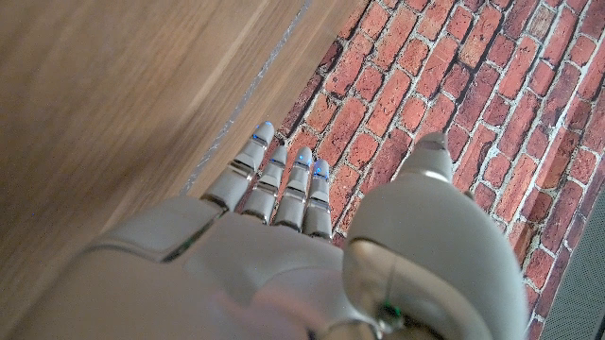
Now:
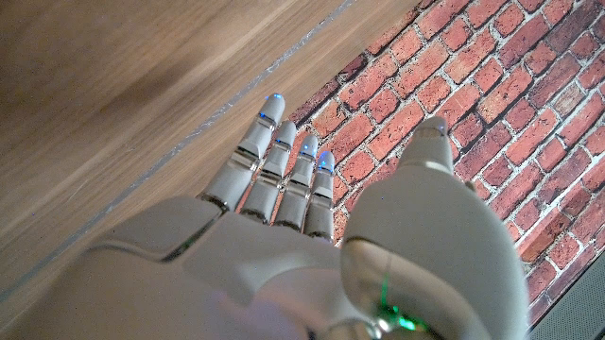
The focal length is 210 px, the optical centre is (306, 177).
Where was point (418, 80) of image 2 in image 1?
[395, 49]
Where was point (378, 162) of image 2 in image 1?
[381, 139]
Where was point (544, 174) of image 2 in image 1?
[540, 99]
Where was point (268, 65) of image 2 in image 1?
[259, 70]
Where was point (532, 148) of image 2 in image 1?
[522, 78]
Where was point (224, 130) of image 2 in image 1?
[229, 151]
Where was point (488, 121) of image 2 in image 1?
[472, 66]
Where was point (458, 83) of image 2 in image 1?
[433, 40]
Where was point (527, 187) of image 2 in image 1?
[528, 116]
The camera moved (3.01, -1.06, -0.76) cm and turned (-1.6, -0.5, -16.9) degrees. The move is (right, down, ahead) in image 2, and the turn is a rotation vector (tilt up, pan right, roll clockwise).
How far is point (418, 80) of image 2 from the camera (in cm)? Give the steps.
Match in image 1: (395, 49)
Lens distortion: small, but non-square pixels can throw off triangulation
Depth ≈ 56.9 cm
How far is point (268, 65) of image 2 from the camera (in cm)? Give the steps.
Match in image 1: (259, 70)
Lens distortion: small, but non-square pixels can throw off triangulation
Depth ≈ 26.4 cm
